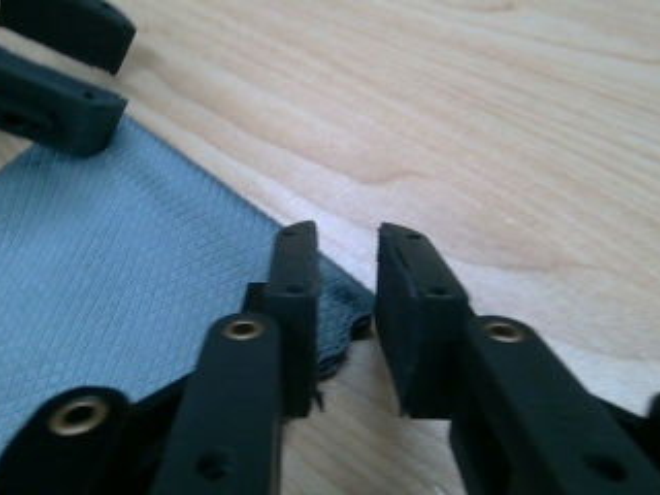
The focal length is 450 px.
> Tell me the distance from the viewpoint to the cloth at [79, 279]. (Unit: cm)
10.9
> What depth would a depth sensor at the camera report for the surface at [407, 36] (cm)?
17.7
> Looking at this photo, what's the depth of the surface at [374, 196] (cm)?
13.8
> So how far away from us is the surface at [133, 221] in this picture (cm)?
13.6
> Based on this photo, what's the distance between the surface at [541, 133] and the cloth at [79, 279] (cm)?
14.4
> Compute the depth of the surface at [58, 145] in camera coordinates. (Unit: cm)
14.0
> Tell me the distance from the viewpoint to the surface at [331, 425]. (Unit: cm)
10.5
> How far does the surface at [541, 133] lie from the point of view of this shot (cm)?
14.8
